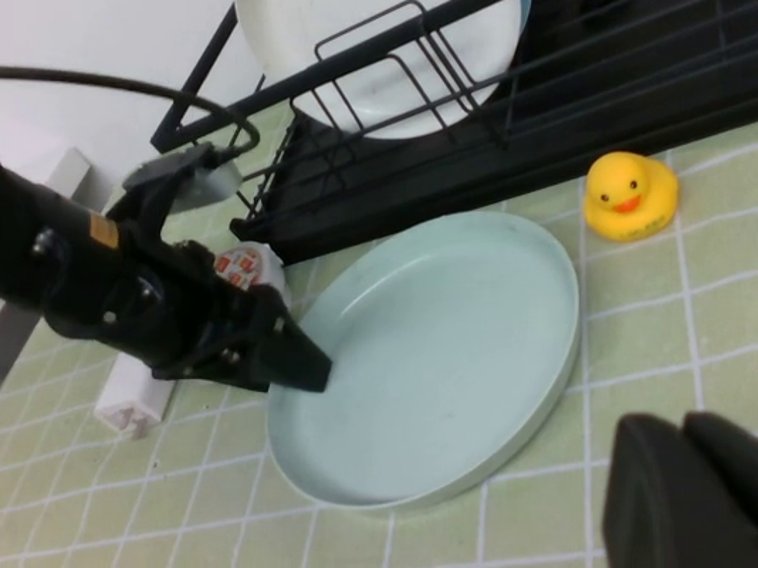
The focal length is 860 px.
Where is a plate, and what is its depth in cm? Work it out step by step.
Pixel: (447, 332)
Edge pixels: (292, 484), (560, 246)
Apparent span = sqrt((560 - 292)**2 + (484 - 246)**2) = 358 px
Physical span ~ 18.8 cm
Depth = focal length * physical span / apparent span = 860 * 18.8 / 358 = 45.2 cm
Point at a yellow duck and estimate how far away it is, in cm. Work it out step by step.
Pixel: (630, 188)
Edge pixels: (586, 191), (676, 203)
Apparent span = sqrt((676 - 586)**2 + (203 - 191)**2) = 91 px
Physical span ~ 4.4 cm
Depth = focal length * physical span / apparent span = 860 * 4.4 / 91 = 41.6 cm
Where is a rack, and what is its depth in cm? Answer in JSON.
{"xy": [652, 48], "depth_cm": 50.3}
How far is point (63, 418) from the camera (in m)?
0.652
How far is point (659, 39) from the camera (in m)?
0.507
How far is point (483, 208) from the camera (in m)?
0.529
